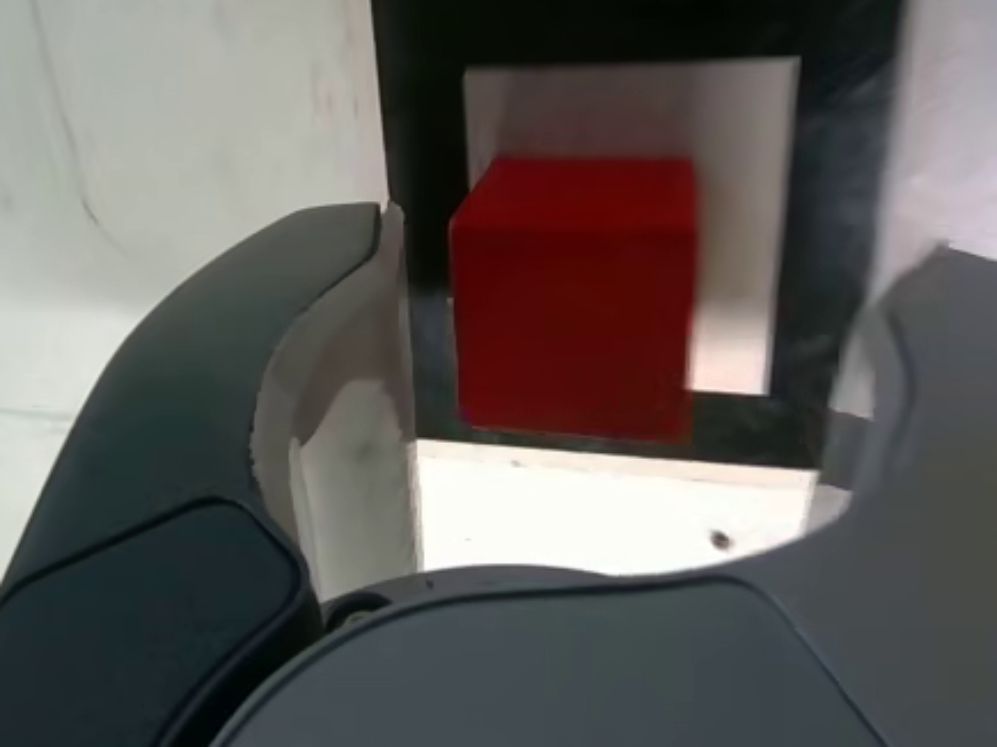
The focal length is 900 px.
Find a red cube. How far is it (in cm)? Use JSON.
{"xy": [574, 253], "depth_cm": 14.3}
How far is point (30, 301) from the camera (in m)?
0.238
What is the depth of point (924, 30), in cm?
15.4
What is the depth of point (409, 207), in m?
0.196
